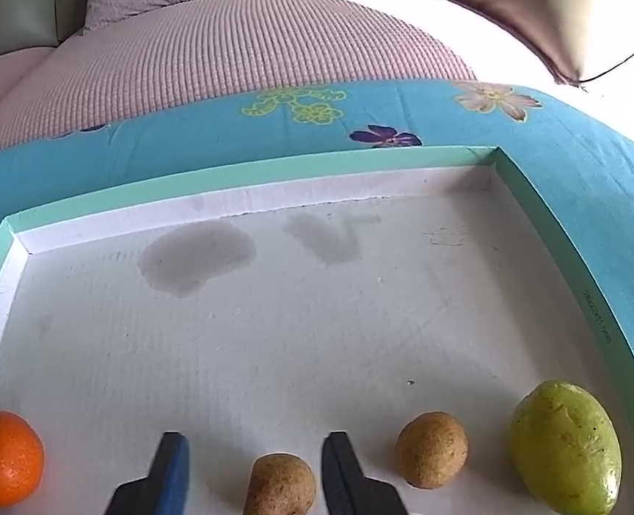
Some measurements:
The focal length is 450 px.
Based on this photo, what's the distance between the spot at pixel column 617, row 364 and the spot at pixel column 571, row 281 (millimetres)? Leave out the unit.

47

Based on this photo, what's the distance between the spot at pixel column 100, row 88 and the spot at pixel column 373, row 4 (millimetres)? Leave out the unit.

359

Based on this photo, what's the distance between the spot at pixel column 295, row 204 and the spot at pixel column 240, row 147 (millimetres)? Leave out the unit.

79

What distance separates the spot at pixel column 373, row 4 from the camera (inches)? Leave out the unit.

20.9

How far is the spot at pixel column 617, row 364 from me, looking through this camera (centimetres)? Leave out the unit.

15.6

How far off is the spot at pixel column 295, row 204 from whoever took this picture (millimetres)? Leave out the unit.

250

